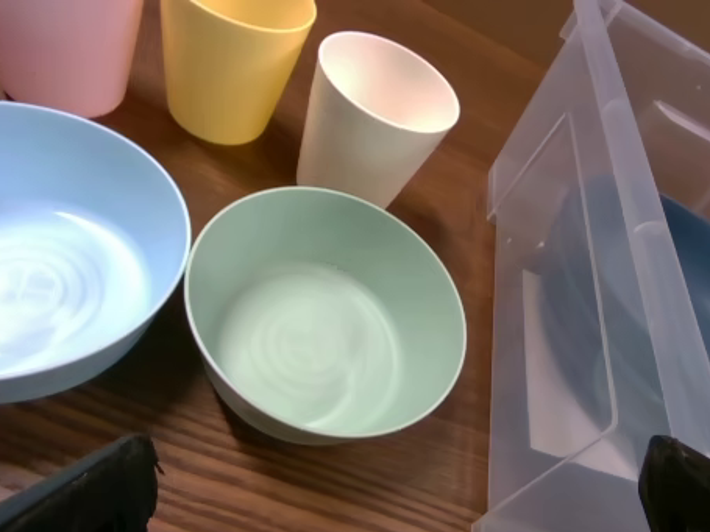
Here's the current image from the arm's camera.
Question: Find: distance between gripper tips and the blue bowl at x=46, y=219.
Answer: 20.7 cm

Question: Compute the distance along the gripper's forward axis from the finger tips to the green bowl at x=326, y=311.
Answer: 15.0 cm

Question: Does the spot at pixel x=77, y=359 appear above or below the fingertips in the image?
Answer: Above

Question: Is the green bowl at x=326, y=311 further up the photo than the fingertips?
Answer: Yes

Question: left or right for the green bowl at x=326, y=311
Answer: Left

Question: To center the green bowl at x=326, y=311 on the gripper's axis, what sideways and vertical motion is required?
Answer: Left by 3.8 cm, down by 5.2 cm

